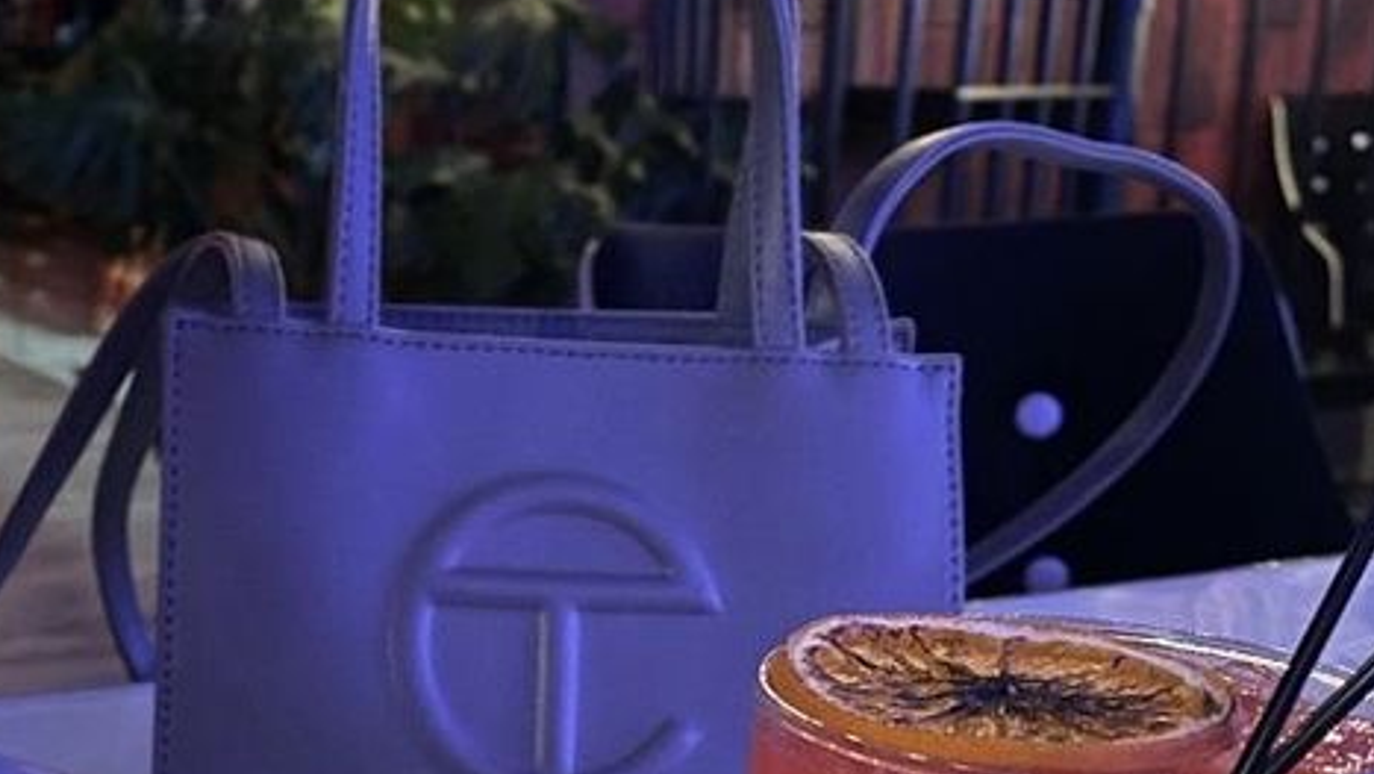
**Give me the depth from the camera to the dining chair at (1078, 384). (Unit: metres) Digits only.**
1.70

